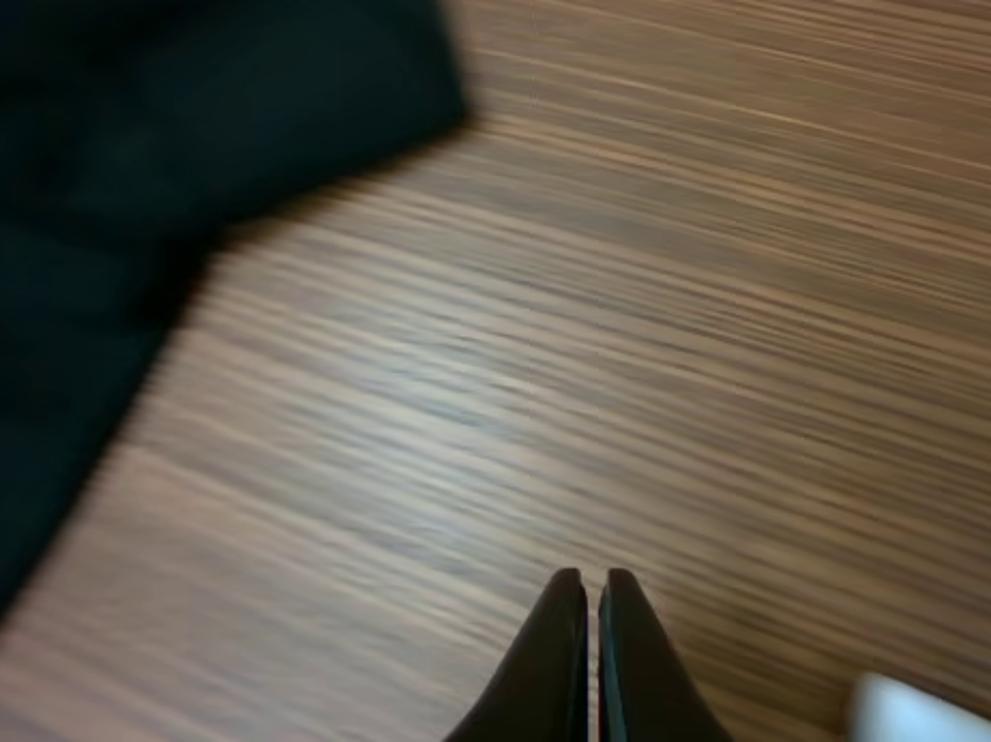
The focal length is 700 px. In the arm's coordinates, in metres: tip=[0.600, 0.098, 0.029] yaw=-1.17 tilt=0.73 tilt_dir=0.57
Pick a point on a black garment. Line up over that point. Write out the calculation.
Black garment: at (142, 99)
Going straight down, the gripper lands at: (623, 589)
Gap right in the picture ≈ -0.109 m
Gap up in the picture ≈ 0.106 m
Picture right, in the arm's axes = (cos(yaw), sin(yaw)) = (cos(-1.17), sin(-1.17)) = (0.390, -0.921)
Picture up, in the arm's axes = (-sin(yaw), cos(yaw)) = (0.921, 0.390)
Move = gap right × picture right + gap up × picture up = -0.109 × (0.390, -0.921) + 0.106 × (0.921, 0.390) = (0.055, 0.142) m
Target = tip + move = (0.600, 0.098) + (0.055, 0.142) = (0.655, 0.240) m
Length of the move = √(0.055² + 0.142²) = 0.152 m
Lined up already (within 0.02 m)? 0.152 ≥ 0.02, so no
